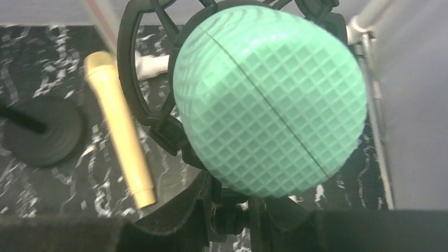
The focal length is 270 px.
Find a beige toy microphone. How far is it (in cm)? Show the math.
Position in the image: (101, 71)
Endpoints: (94, 53), (145, 206)
Span in the image = √((145 − 94)² + (206 − 53)²) = 161 px
True span ≈ 23.0 cm
Depth = focal length × true span / span in the image = 270 × 23.0 / 161 = 38.6 cm
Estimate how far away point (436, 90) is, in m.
0.374
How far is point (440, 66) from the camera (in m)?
0.367
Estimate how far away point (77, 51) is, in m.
0.426
